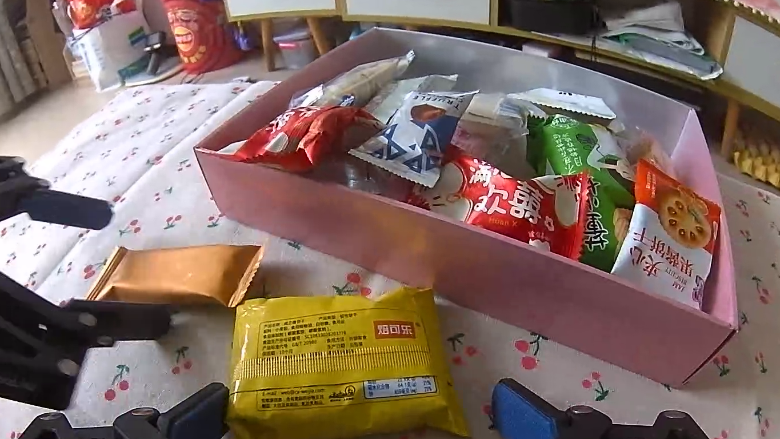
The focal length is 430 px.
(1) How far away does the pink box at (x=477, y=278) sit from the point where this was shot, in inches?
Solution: 6.3 in
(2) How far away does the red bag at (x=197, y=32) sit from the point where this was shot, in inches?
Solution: 46.1 in
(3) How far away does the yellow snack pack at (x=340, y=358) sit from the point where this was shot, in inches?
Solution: 5.6 in
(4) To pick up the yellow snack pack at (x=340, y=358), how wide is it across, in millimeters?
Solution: 52 mm
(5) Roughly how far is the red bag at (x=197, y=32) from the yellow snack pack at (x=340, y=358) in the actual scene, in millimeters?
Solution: 1451 mm
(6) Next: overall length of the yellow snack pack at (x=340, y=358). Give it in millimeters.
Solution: 76 mm
